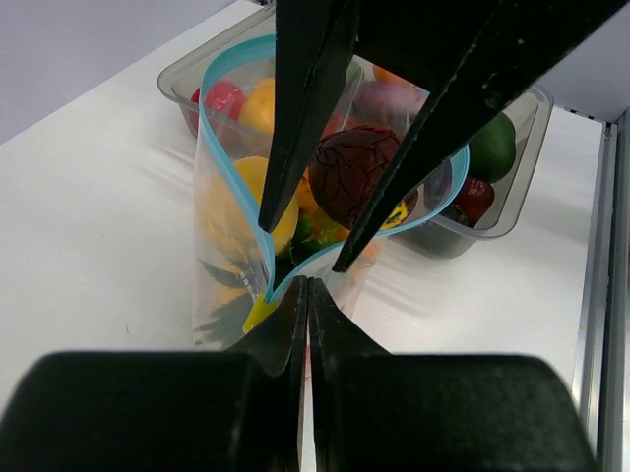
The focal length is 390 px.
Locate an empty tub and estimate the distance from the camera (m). This image doesn't seem to have an empty tub in it.
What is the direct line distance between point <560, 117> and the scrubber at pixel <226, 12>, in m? I'd need a view that shows the scrubber, and this one doesn't.
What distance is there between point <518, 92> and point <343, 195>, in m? Approximately 0.142 m
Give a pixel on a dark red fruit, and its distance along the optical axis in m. <354, 172>, 0.225 m
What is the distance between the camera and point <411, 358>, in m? Approximately 0.034 m
